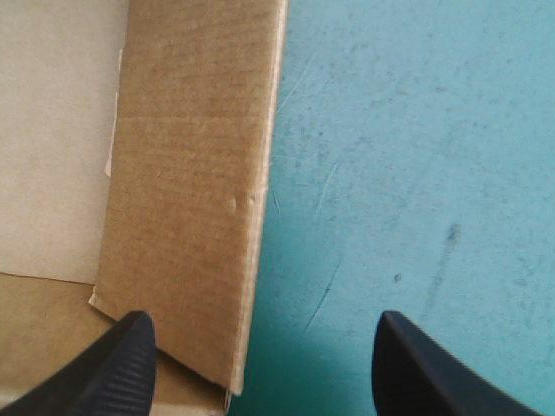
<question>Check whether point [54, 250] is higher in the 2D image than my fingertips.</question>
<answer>yes</answer>
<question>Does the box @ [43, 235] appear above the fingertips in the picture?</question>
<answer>yes</answer>
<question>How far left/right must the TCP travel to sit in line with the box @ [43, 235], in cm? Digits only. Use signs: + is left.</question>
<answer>+11.2</answer>
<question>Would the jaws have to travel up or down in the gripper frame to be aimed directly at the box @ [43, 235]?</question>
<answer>down</answer>
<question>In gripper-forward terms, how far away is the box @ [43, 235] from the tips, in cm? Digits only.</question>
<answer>13.3</answer>
